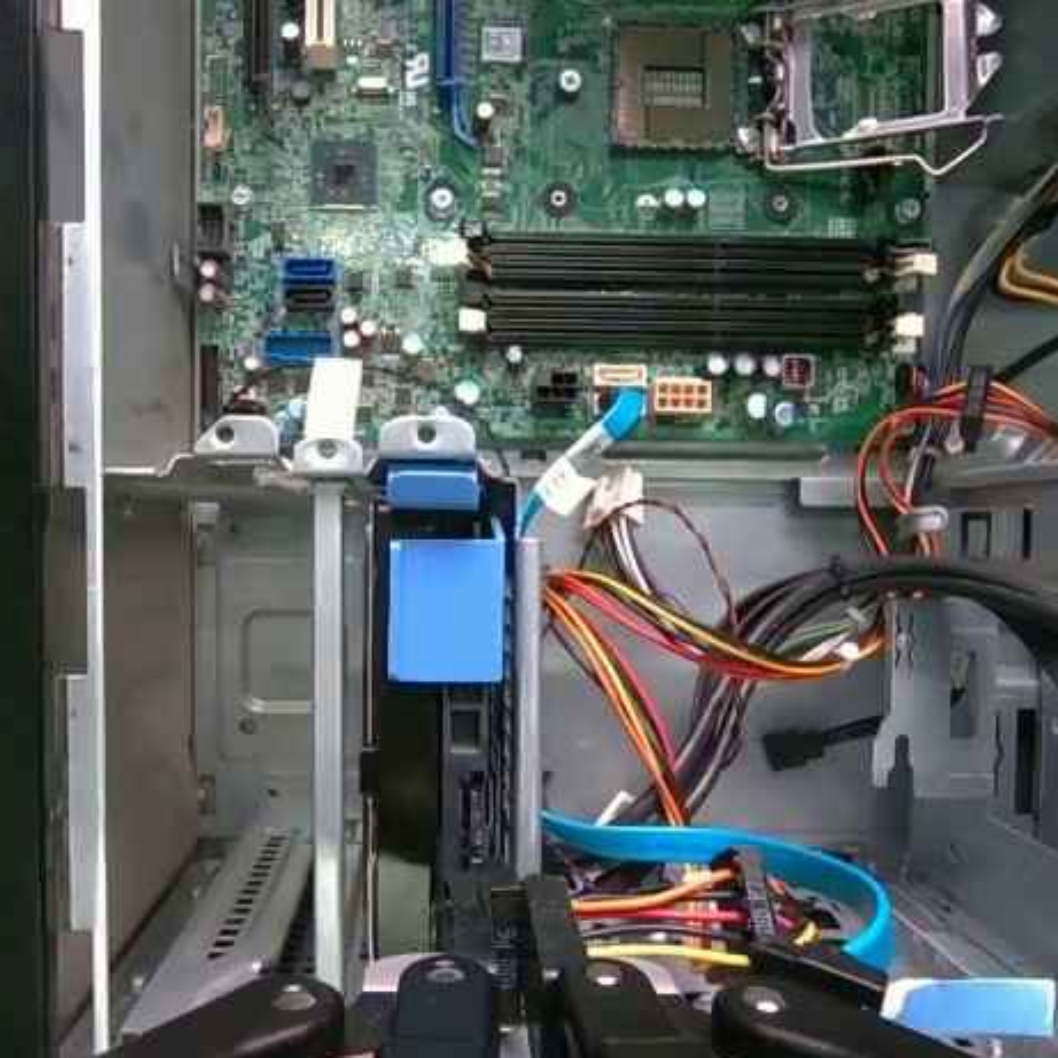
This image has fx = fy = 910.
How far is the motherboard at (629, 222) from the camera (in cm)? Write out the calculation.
True size ≈ 24.2 cm
Edges: (198, 222), (926, 222)
Size in the image = 926 − 198 = 728 px
Distance from the camera = focal length × true size ÷ size in the image = 910 × 24.2 ÷ 728 = 30.2 cm
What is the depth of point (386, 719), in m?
0.169
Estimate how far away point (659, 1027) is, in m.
0.096
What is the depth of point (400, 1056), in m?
0.092
